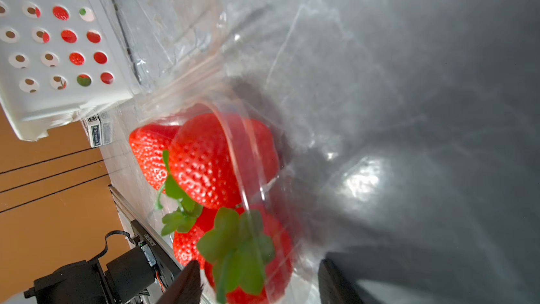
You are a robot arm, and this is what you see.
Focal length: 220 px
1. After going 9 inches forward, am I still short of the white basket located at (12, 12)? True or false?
false
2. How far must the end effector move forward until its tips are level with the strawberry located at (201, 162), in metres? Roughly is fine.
0.01 metres
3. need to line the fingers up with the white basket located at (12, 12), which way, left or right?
left
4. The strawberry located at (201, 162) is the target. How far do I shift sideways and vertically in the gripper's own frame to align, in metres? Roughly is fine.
left by 0.02 metres; up by 0.05 metres
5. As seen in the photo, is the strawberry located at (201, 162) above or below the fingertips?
above
